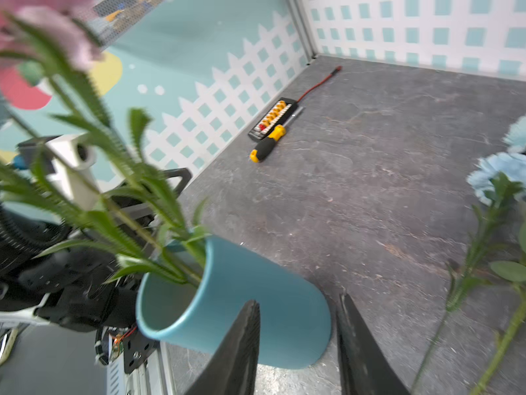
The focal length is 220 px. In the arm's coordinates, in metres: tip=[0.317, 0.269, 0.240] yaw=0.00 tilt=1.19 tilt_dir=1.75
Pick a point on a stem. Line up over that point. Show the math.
Stem: at (520, 314)
Where the gripper would land: (374, 362)
Offset right in the image ≈ 0.147 m
Offset up in the image ≈ 0.031 m
Image right, in the arm's axes = (cos(yaw), sin(yaw)) = (cos(0.00), sin(0.00)) = (1.000, 0.000)
Image up, in the arm's axes = (-sin(yaw), cos(yaw)) = (0.000, 1.000)
Move = offset right × image right + offset up × image up = 0.147 × (1.000, 0.000) + 0.031 × (0.000, 1.000) = (0.147, 0.031) m
New position = tip + move = (0.317, 0.269) + (0.147, 0.031) = (0.464, 0.300) m
Distance to move = √(0.147² + 0.031²) = 0.150 m
Lined up before moving (within 0.02 m)? 0.150 ≥ 0.02, so no
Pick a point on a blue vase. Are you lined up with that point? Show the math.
Blue vase: at (185, 317)
Where the gripper would land: (374, 362)
Offset right in the image ≈ -0.079 m
Offset up in the image ≈ 0.009 m
Image right, in the arm's axes = (cos(yaw), sin(yaw)) = (cos(0.00), sin(0.00)) = (1.000, 0.000)
Image up, in the arm's axes = (-sin(yaw), cos(yaw)) = (0.000, 1.000)
Move = offset right × image right + offset up × image up = -0.079 × (1.000, 0.000) + 0.009 × (0.000, 1.000) = (-0.079, 0.009) m
New position = tip + move = (0.317, 0.269) + (-0.079, 0.009) = (0.238, 0.278) m
Distance to move = √((-0.079)² + 0.009²) = 0.080 m
Lined up (within 0.02 m)? 0.080 ≥ 0.02, so no
